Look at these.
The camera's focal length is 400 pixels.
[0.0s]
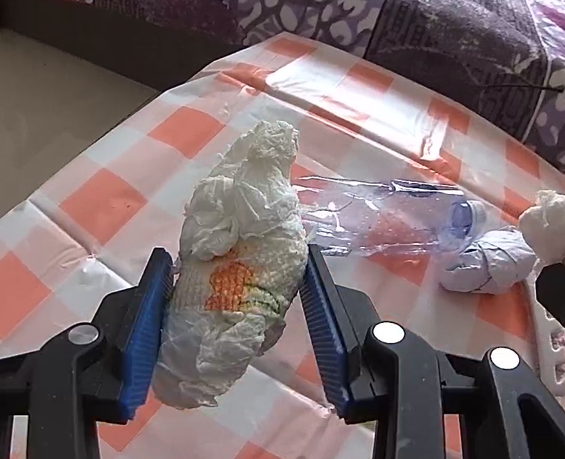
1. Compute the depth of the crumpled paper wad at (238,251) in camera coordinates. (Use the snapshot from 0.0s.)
~10.7 cm
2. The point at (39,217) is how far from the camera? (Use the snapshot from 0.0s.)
~28.6 cm
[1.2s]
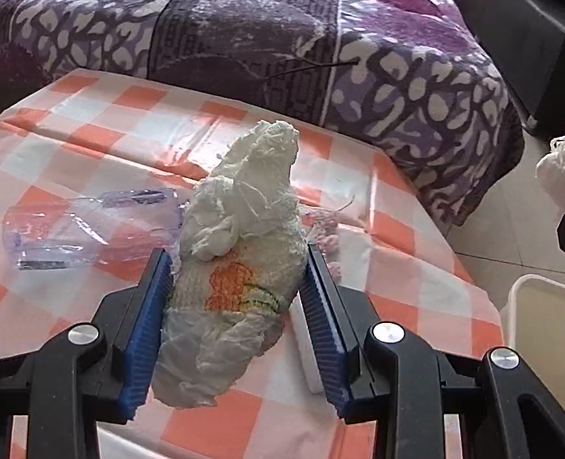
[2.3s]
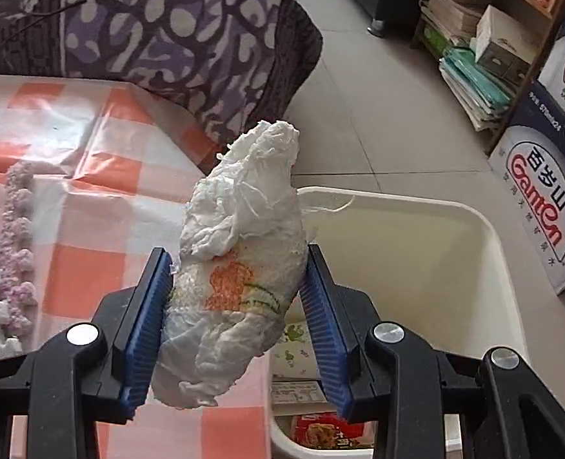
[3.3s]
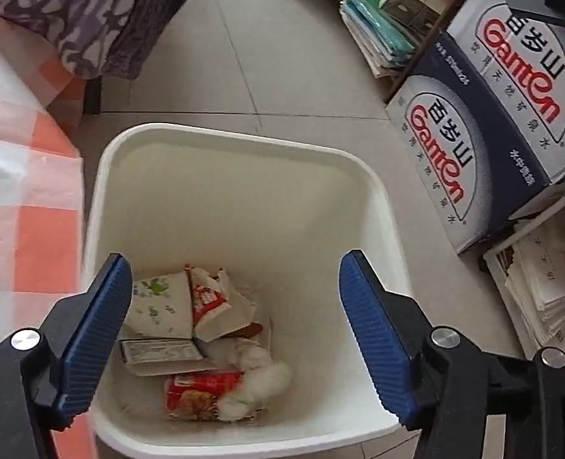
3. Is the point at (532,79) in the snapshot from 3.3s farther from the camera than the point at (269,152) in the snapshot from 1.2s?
yes
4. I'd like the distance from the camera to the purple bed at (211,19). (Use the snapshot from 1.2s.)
~49.6 cm
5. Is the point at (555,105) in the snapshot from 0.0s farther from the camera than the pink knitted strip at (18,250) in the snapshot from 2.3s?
yes
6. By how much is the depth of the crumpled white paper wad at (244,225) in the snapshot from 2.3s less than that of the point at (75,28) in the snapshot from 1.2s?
39.6 cm
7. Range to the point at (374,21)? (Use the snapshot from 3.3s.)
~77.4 cm
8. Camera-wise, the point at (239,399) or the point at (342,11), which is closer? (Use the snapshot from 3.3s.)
the point at (239,399)
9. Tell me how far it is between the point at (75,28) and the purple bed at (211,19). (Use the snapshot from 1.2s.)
~22.9 cm
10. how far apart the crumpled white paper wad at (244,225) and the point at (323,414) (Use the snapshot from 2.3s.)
~41.4 cm
